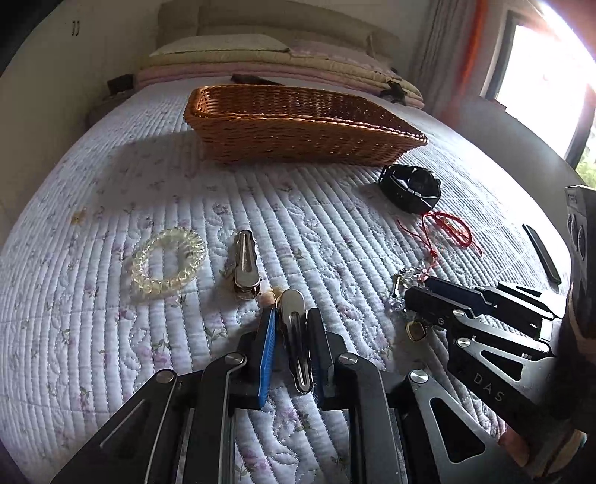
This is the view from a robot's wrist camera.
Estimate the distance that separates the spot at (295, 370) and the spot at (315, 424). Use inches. about 1.2in
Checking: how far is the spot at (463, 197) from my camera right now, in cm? about 28.9cm
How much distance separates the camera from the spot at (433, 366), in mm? about 116mm
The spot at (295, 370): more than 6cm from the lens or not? yep
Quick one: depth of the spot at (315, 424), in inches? about 3.6in
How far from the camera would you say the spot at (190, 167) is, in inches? about 8.3in
